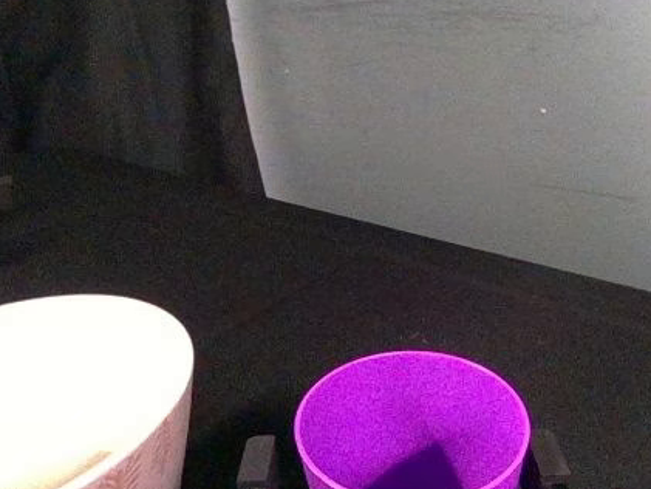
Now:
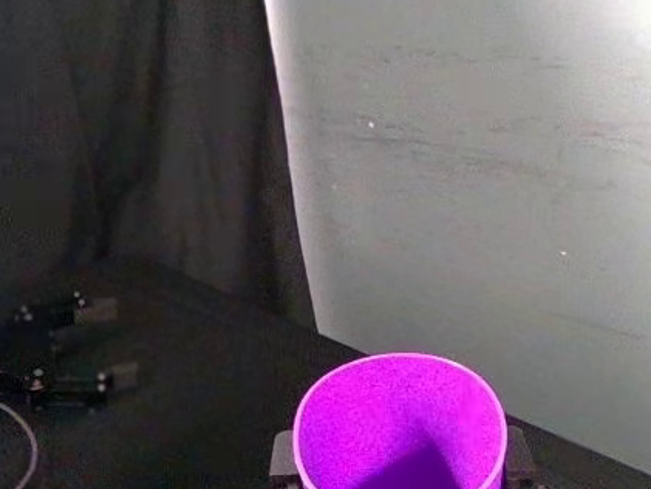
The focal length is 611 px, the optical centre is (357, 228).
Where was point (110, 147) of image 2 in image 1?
[22, 19]
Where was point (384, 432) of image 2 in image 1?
moved
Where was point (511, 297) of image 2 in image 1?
[484, 171]
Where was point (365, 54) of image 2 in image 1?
out of view
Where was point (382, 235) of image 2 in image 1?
[341, 119]
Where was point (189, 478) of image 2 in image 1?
hidden
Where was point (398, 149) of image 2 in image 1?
[354, 13]
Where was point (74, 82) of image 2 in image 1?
out of view
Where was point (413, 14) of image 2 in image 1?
out of view
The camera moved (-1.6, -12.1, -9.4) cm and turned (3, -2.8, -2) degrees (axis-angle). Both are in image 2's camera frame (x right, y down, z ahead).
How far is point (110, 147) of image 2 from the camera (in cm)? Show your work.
Same point in image 1: (22, 19)
Lens distortion: small
With the camera's turn undone = (22, 19) rotated by (-3, 2.8, 2) degrees = (72, 48)
Shift in y = 48 - 147 = -99 px
Pixels from centre = 48 - 228 = -180 px
Depth = (focal length * move down - pixels from centre * move ahead) / shift = (611 * (-12.1) - (-180) * (-9.4)) / (-99) = (-7393.1 - 1692) / (-99) = -9085.1 / (-99) = 91.8 cm
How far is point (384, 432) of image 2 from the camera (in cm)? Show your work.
Same point in image 1: it moved, so can't triangulate
Depth: about 16.7 cm
